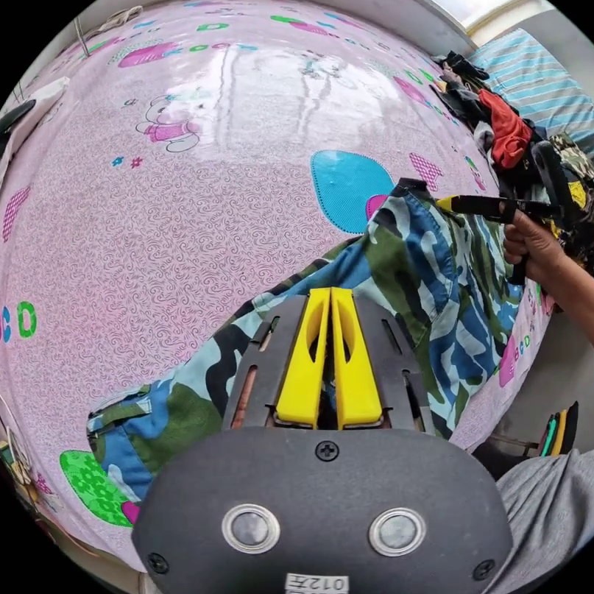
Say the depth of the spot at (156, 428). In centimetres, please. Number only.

12.0

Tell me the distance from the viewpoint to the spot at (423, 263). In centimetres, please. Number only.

20.7

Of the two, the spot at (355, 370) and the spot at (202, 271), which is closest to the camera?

spot at (355, 370)

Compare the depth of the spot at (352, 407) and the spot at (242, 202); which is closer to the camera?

spot at (352, 407)

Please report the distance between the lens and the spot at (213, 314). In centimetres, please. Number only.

18.0

